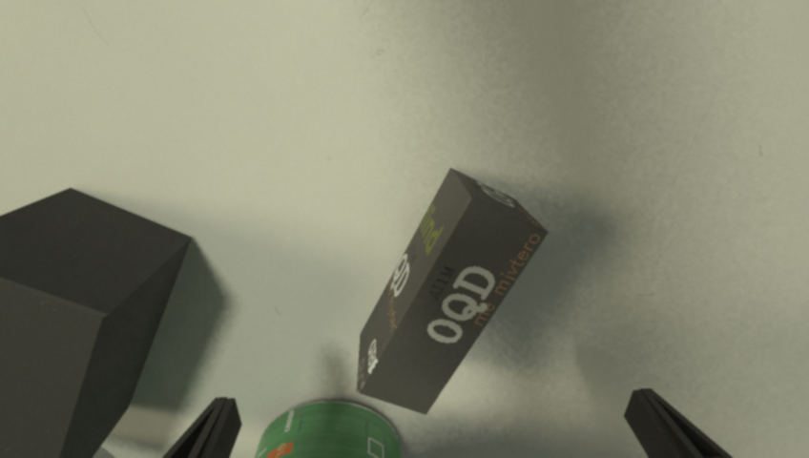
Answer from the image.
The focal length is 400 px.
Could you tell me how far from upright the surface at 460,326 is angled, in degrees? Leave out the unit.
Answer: 90
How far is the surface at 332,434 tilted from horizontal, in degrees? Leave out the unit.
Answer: 90
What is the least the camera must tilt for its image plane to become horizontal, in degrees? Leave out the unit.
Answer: 23
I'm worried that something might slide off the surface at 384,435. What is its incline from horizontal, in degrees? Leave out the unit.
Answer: 90
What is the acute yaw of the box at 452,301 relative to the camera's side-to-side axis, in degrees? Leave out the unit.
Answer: 64
